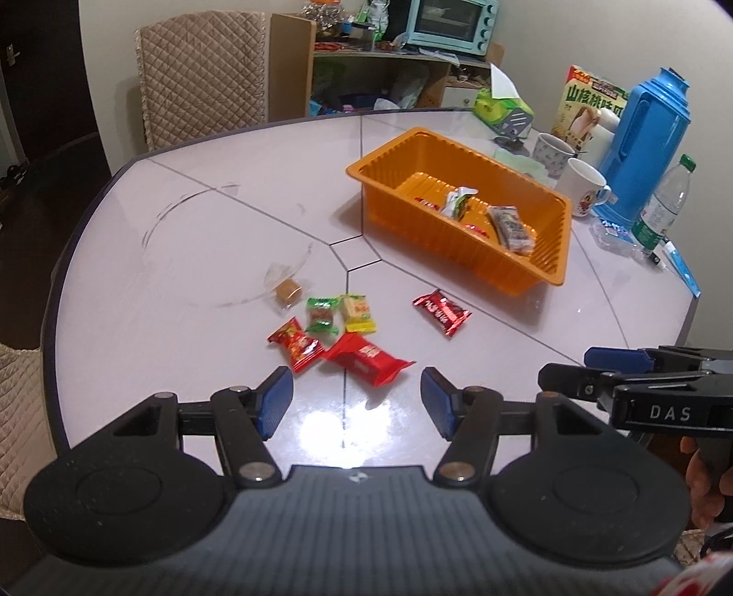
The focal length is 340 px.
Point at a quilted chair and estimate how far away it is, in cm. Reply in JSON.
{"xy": [201, 68], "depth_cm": 85.5}
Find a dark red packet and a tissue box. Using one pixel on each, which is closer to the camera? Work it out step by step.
Dark red packet: at (440, 313), depth ≈ 33.7 cm
Tissue box: at (501, 107), depth ≈ 67.8 cm
Compare the depths: 33.7 < 67.8
Closer to the camera: dark red packet
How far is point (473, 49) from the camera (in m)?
1.159
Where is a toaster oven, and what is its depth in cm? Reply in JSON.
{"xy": [451, 20], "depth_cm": 104.5}
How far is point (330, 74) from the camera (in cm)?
128.7
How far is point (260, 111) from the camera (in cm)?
106.2
